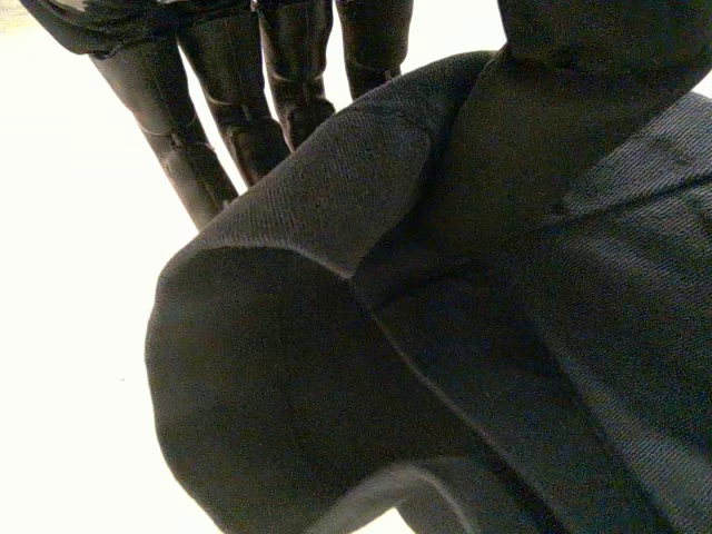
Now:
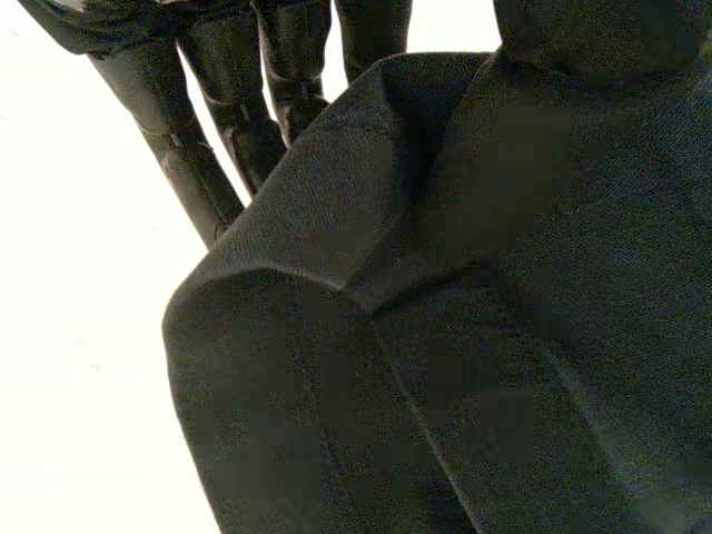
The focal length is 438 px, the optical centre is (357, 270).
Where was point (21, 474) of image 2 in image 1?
out of view
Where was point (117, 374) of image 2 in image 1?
out of view
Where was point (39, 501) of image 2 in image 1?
out of view
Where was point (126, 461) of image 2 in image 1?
out of view
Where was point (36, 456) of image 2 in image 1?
out of view
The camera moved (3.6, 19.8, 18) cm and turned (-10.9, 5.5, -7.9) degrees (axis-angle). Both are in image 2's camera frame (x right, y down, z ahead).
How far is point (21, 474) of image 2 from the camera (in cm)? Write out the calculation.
In image 1: out of view, so can't triangulate
Depth by eye ≈ 40.7 cm
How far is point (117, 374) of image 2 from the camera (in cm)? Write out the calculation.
In image 1: out of view, so can't triangulate
Depth by eye ≈ 45.3 cm
